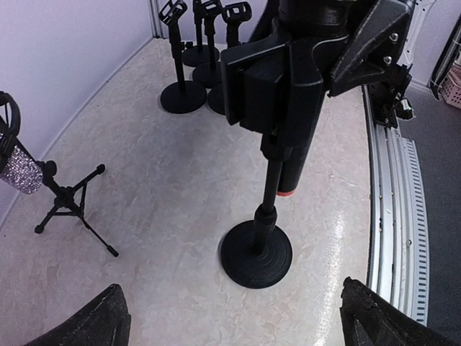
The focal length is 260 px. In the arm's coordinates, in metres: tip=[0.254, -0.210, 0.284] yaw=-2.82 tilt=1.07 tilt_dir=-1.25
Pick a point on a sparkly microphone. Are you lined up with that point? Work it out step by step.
Sparkly microphone: at (19, 171)
Spot straight below the gripper: (235, 322)
Gap right in the image ≈ -0.211 m
Gap up in the image ≈ 0.104 m
Image right, in the arm's axes = (cos(yaw), sin(yaw)) = (cos(-2.82), sin(-2.82)) = (-0.949, -0.316)
Image up, in the arm's axes = (-sin(yaw), cos(yaw)) = (0.316, -0.949)
Move = gap right · image right + gap up · image up = -0.211 · (-0.949, -0.316) + 0.104 · (0.316, -0.949) = (0.233, -0.032) m
New position = tip + move = (0.254, -0.210) + (0.233, -0.032) = (0.487, -0.242) m
Length of the move = √(0.233² + (-0.032)²) = 0.235 m
Lined up (within 0.02 m)? 0.235 ≥ 0.02, so no
